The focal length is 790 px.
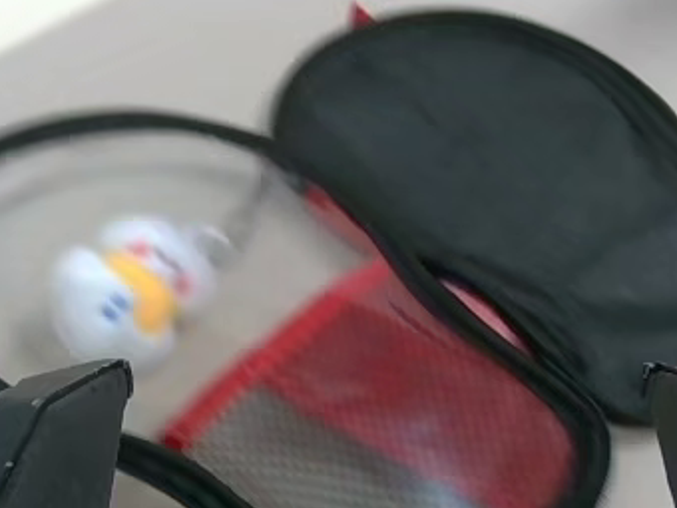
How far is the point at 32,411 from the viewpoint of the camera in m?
0.073

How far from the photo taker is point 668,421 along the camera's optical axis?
0.098 metres

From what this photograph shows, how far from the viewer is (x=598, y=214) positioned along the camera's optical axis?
324mm

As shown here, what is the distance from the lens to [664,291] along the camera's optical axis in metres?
0.299

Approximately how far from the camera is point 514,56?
38.8 cm

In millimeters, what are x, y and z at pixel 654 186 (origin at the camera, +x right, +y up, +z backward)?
(133, 28, -336)

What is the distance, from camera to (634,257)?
1.014ft

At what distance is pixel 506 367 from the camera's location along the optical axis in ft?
0.869

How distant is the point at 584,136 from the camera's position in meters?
0.354

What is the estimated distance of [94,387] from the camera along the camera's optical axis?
88mm

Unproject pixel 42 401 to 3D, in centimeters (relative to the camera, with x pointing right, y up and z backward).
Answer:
(-2.9, -1.5, -7.6)
